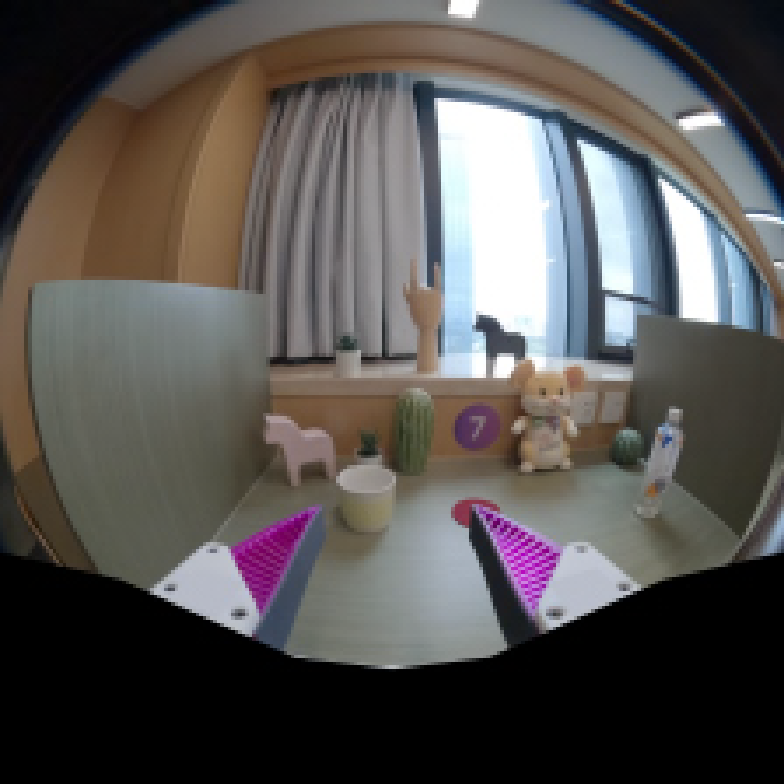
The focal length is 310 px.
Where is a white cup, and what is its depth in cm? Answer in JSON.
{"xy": [369, 498], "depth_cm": 43.8}
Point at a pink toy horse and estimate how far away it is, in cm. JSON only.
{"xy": [302, 446], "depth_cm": 59.3}
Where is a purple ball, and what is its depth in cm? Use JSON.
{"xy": [477, 428], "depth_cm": 72.3}
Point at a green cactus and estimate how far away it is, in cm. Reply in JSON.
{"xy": [411, 428], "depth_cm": 62.6}
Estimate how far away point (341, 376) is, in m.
0.709
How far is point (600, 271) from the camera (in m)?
1.105
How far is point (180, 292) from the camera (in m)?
0.329
